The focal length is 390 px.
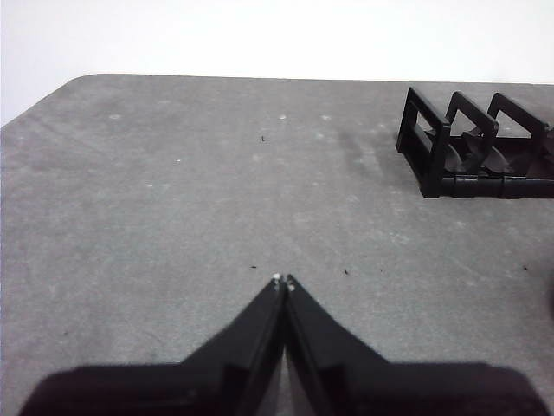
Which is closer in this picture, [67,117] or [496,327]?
[496,327]

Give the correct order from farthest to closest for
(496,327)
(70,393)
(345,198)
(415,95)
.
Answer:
(415,95), (345,198), (496,327), (70,393)

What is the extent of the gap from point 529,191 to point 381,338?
259mm

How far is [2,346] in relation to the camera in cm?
24.7

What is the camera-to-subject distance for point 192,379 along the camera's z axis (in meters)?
0.055

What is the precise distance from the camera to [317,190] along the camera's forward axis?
1.352 ft

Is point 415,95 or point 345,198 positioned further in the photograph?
point 415,95

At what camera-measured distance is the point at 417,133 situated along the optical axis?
0.448 meters

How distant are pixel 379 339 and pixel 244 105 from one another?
450 mm

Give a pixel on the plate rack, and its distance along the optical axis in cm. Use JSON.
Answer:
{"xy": [475, 147], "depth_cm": 42.6}

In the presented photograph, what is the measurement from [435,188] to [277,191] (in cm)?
16.2

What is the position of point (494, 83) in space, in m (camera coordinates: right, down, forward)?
(0.405, -0.239, 0.758)

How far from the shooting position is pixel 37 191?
15.45 inches

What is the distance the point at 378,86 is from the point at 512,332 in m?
0.542

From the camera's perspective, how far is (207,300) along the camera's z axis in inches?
11.09

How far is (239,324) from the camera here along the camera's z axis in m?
0.095

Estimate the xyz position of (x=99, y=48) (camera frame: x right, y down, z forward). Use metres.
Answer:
(-0.325, -0.283, 0.701)

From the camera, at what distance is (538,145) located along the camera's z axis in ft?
1.276
